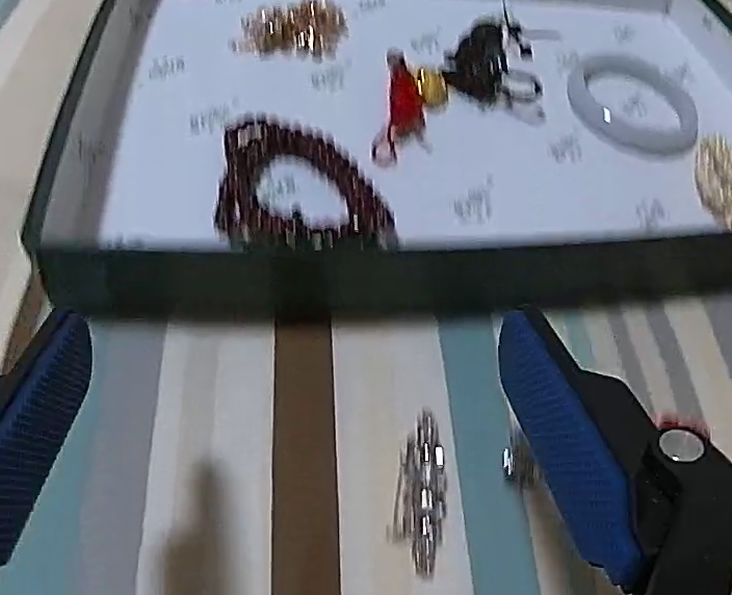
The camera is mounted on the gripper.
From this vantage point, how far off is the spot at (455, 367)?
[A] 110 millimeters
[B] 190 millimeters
B
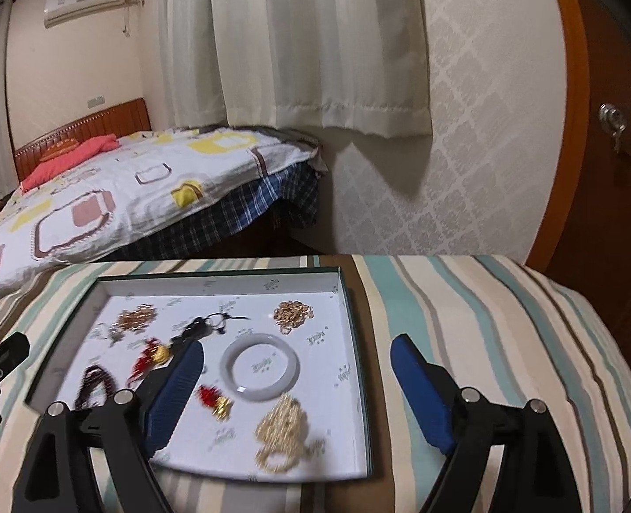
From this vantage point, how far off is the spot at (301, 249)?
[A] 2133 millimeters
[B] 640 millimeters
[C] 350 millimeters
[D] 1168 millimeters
D
